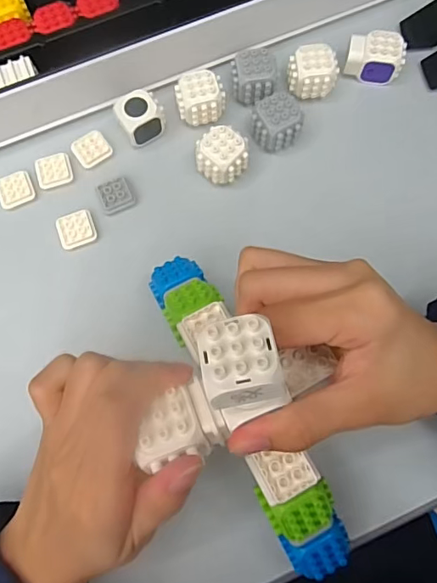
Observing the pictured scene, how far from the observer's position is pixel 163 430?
0.207 meters

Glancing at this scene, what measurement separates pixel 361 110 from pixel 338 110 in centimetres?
1.9

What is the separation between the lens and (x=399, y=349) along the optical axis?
211 millimetres

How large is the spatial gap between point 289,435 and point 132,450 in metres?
0.066

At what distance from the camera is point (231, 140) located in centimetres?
35.4

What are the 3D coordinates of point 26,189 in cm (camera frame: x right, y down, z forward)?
(-15.4, -8.2, 37.5)

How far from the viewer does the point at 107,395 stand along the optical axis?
0.667ft

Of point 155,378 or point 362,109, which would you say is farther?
point 362,109

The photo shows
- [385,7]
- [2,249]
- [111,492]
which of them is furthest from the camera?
[385,7]

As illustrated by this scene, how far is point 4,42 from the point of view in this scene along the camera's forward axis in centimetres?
36.5

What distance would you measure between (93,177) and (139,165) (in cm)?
3.8

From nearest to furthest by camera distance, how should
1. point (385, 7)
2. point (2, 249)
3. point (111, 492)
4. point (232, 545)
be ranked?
point (111, 492), point (232, 545), point (2, 249), point (385, 7)

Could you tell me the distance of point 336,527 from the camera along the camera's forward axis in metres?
0.292

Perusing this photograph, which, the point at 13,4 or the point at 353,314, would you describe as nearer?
the point at 353,314

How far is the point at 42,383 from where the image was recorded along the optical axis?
8.83 inches

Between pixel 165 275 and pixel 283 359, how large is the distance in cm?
10.8

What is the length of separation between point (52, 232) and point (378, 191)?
257 millimetres

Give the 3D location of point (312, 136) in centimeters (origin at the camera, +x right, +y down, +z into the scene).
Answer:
(7.6, -12.7, 39.0)

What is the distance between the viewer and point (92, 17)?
36.9 centimetres

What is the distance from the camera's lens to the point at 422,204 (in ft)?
1.231

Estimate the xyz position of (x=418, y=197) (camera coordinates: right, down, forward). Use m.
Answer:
(0.155, -0.074, 0.377)

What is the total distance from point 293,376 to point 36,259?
0.723 feet

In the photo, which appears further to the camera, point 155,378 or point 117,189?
point 117,189
